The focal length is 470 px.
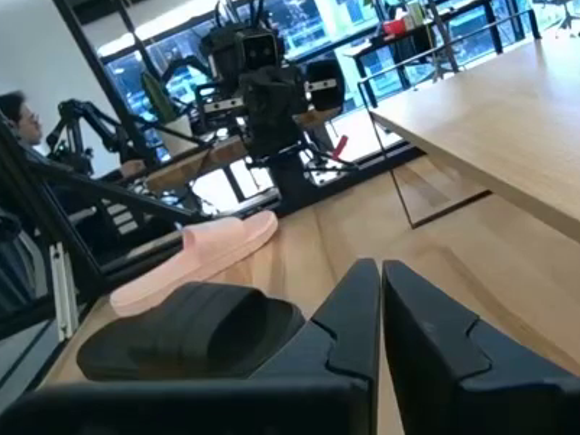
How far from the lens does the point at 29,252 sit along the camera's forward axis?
2.531ft

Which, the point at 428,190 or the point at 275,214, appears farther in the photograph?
the point at 275,214

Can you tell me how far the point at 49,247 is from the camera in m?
0.762

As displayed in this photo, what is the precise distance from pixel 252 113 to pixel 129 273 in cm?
35.9

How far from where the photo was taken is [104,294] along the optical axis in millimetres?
787

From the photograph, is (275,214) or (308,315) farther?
(275,214)

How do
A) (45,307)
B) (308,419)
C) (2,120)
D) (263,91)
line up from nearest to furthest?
(308,419), (263,91), (2,120), (45,307)

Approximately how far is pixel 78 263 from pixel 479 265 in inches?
24.13

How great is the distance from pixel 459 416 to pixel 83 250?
78.4cm

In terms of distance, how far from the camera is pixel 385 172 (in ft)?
2.429

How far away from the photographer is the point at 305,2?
3.310 meters

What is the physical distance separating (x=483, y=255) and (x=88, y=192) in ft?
1.965

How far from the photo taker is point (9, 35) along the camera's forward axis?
297.1cm

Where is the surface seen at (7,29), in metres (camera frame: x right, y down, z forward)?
(-1.668, -1.125, 2.962)

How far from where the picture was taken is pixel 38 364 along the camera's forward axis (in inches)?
25.62

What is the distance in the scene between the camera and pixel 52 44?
2962 millimetres

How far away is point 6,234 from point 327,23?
9.882 ft

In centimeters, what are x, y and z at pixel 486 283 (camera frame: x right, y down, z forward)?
(16.5, 5.6, 37.9)

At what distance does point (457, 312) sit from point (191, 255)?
25.18 inches

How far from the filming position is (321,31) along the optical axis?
3.352 meters

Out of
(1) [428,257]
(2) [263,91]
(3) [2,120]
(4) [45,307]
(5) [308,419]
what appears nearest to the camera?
(5) [308,419]

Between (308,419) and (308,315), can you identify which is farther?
(308,315)

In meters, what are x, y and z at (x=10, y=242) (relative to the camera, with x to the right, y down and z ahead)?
(-0.428, 0.037, 0.780)
